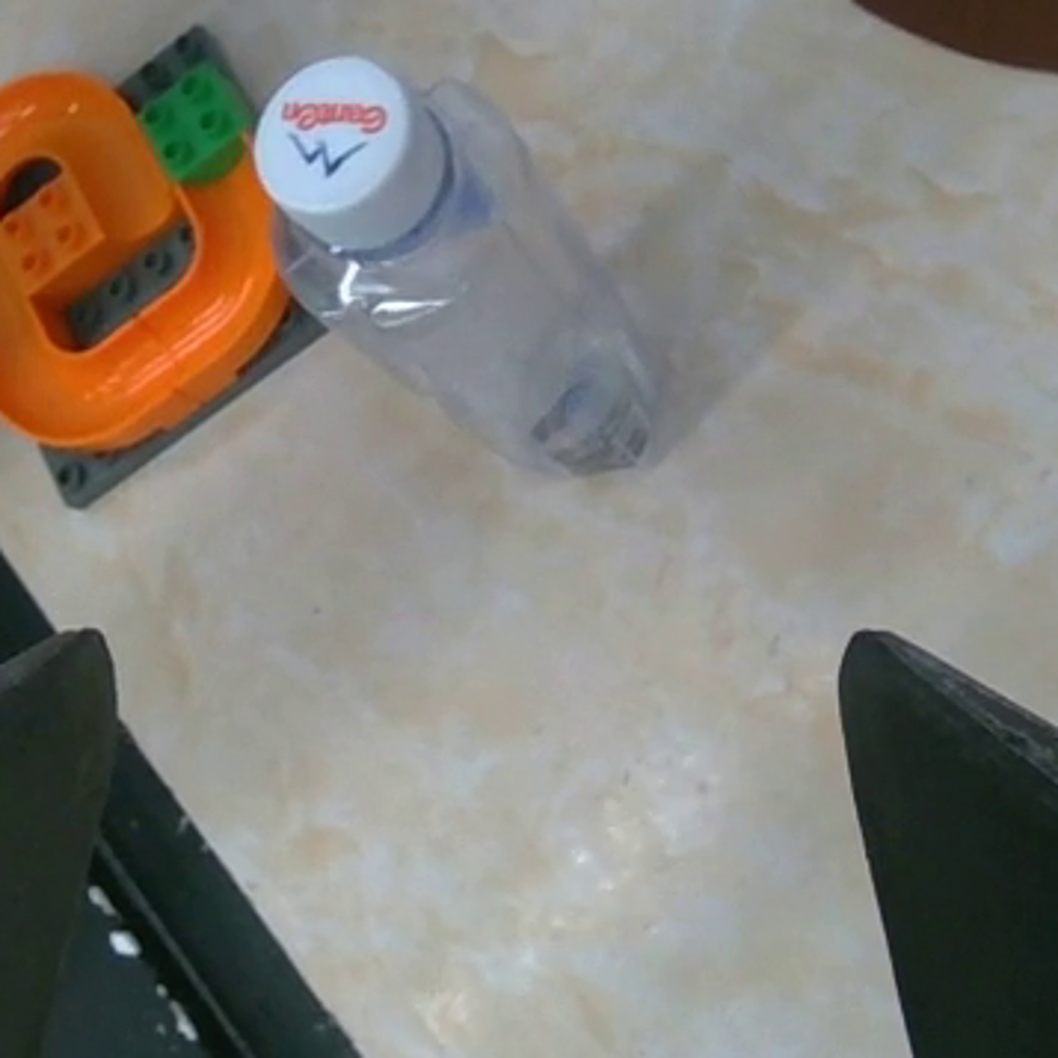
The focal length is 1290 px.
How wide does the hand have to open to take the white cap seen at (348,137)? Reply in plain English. Maybe 3.5 centimeters.
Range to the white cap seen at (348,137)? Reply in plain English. The white cap seen at (348,137) sits about 22.8 centimeters away.
